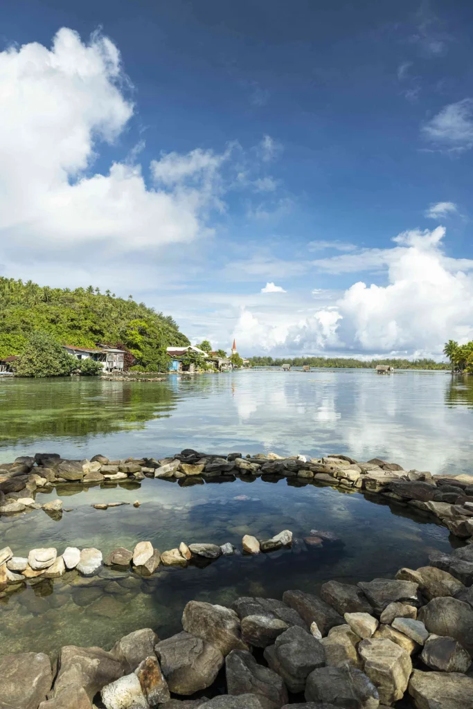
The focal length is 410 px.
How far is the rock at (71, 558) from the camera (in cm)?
539.1
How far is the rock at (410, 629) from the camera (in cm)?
389.4
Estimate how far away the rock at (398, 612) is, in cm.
416.4
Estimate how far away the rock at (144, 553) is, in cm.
552.3
